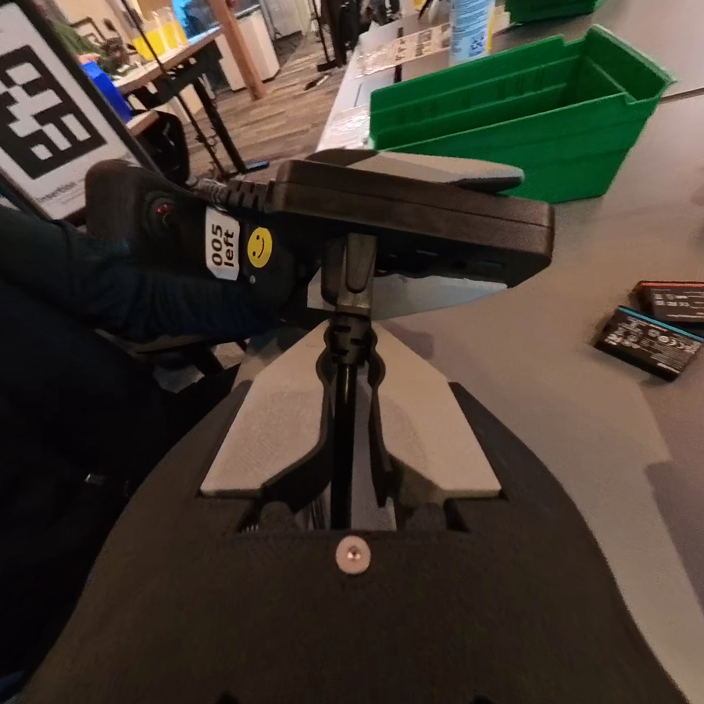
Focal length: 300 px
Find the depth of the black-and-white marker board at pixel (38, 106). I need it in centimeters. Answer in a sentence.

The black-and-white marker board at pixel (38, 106) lies at roughly 52.4cm from the camera.

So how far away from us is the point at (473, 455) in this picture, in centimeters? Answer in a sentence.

The distance between the lens and the point at (473, 455) is 7.2cm.

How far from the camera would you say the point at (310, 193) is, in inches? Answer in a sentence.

The depth of the point at (310, 193) is 4.2in.

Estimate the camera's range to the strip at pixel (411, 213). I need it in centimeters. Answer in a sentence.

The estimated depth of the strip at pixel (411, 213) from the camera is 10.9cm.

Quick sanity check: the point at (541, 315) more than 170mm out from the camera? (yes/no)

Yes

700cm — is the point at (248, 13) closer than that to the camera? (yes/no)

Yes

